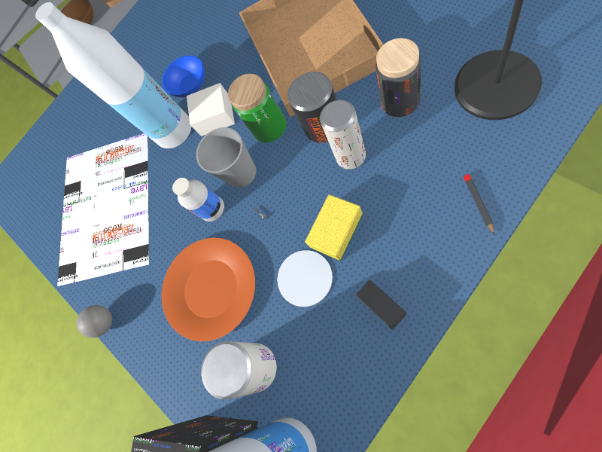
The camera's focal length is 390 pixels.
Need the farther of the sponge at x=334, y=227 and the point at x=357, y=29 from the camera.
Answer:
The point at x=357, y=29
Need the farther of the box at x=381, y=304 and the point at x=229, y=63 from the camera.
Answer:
The point at x=229, y=63
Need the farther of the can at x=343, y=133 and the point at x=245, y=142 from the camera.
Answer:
The point at x=245, y=142
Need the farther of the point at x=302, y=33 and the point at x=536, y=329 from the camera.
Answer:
The point at x=536, y=329
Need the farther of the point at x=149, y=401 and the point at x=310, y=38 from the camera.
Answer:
The point at x=149, y=401
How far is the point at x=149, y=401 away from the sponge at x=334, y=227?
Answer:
114.8 centimetres
